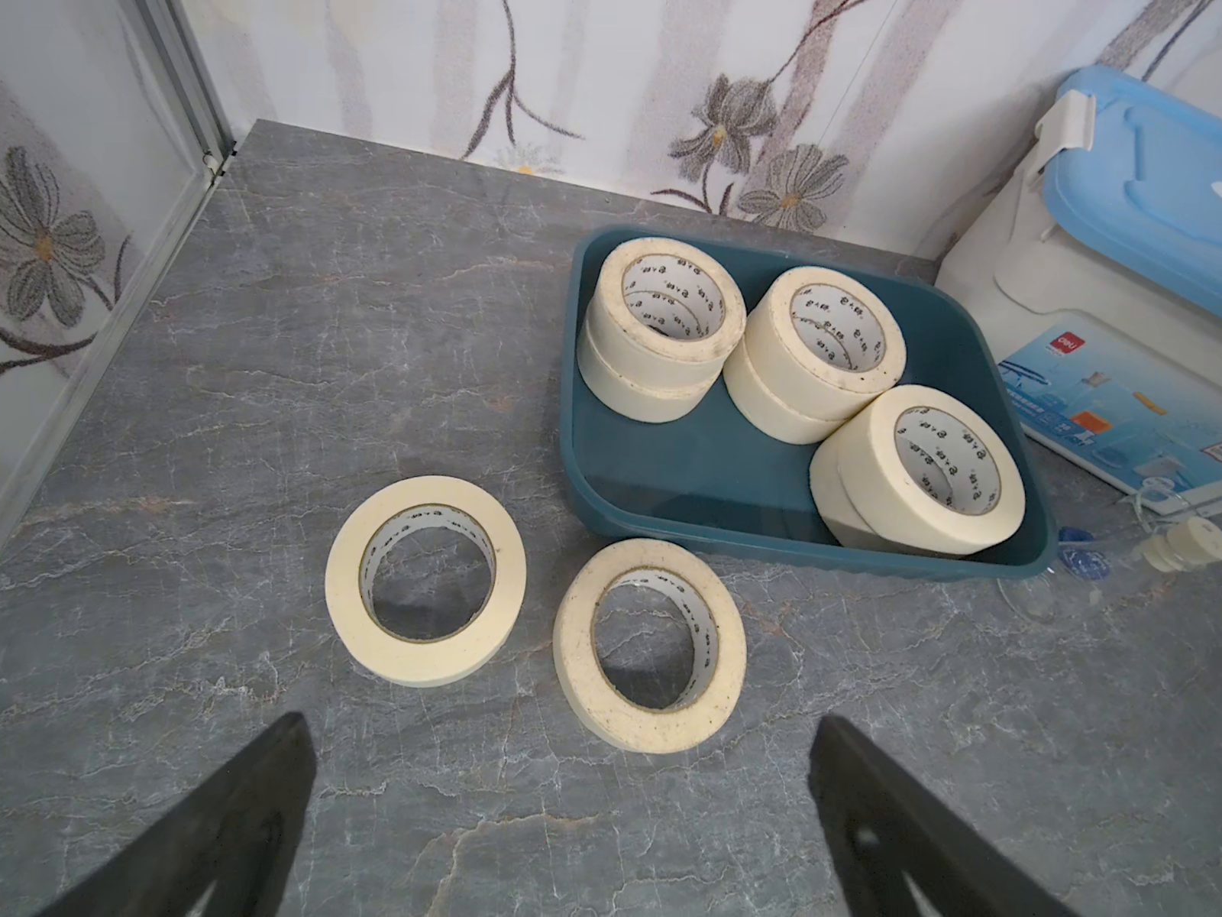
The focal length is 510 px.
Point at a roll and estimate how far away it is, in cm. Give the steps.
Position in the image: (434, 501)
Opposite edges: (325, 581), (525, 581)
Size in the image = 525 - 325 = 200 px
Physical size ≈ 11.5 cm
Distance = focal length · physical size / size in the image = 510 · 11.5 / 200 = 29.3 cm
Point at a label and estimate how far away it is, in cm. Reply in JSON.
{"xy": [1126, 412], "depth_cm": 41.9}
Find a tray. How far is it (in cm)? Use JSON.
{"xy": [693, 482], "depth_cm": 39.9}
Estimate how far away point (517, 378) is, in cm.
42.0
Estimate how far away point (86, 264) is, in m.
0.405
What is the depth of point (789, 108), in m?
0.488
